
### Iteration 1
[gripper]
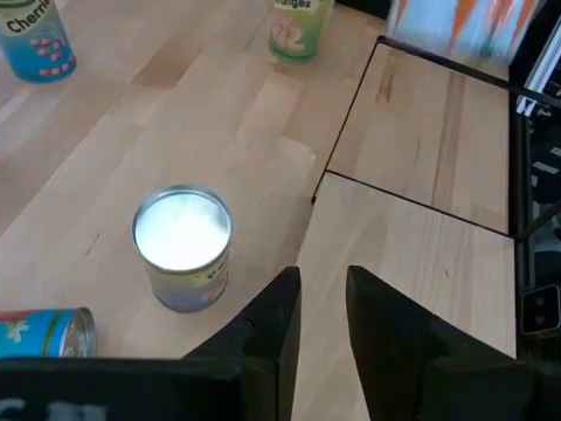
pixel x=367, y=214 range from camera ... 14 inches
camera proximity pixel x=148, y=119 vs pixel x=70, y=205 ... Pixel x=70, y=205

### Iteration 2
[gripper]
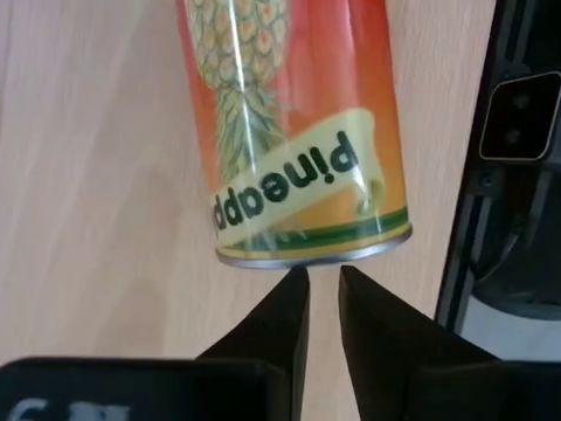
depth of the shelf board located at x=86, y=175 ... 6 inches
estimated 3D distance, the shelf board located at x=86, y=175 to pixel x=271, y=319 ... 5 inches

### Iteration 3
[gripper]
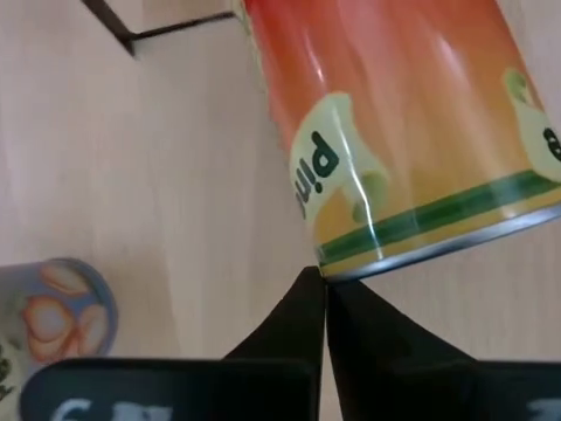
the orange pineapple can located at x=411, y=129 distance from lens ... 3 inches

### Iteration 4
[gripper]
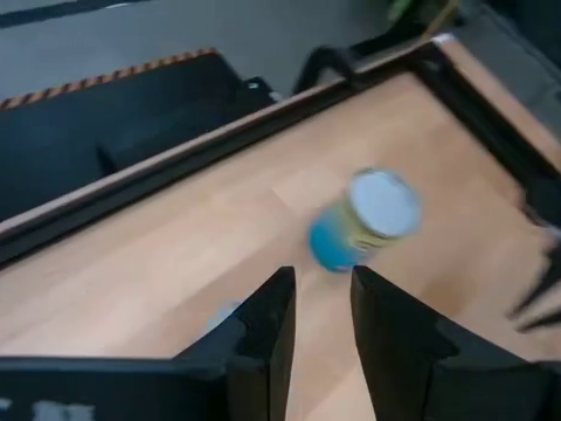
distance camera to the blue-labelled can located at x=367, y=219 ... 12 inches
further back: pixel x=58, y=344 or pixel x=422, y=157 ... Pixel x=422, y=157
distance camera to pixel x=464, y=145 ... 22 inches
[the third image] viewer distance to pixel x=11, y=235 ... 9 inches
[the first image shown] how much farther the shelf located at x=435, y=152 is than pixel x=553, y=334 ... 6 inches

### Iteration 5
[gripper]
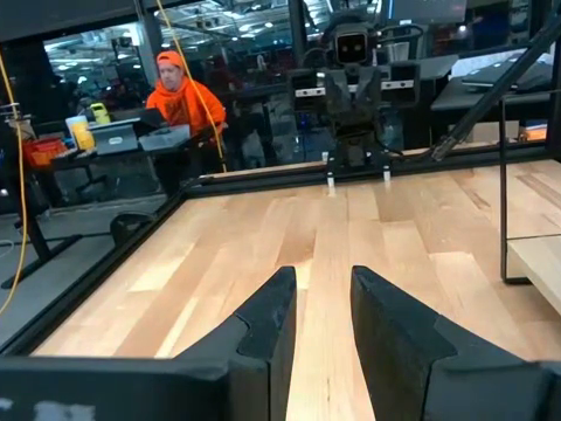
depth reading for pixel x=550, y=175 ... 24 inches
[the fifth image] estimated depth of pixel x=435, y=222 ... 20 inches
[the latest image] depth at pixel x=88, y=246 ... 115 inches
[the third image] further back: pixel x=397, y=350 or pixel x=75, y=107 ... Pixel x=75, y=107
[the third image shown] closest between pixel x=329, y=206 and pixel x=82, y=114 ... Pixel x=329, y=206
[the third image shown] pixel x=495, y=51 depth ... 3 inches
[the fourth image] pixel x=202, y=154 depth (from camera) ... 15 inches
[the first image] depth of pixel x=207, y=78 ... 19 inches
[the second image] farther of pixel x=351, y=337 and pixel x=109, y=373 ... Pixel x=351, y=337
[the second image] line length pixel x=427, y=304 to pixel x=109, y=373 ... 7 inches
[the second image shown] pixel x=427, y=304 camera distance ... 7 inches
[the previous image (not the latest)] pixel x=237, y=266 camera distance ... 14 inches
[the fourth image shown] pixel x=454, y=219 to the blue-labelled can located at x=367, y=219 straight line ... 9 inches
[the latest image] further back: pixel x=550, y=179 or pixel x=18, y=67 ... Pixel x=18, y=67
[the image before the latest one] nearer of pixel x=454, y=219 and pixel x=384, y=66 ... Pixel x=454, y=219
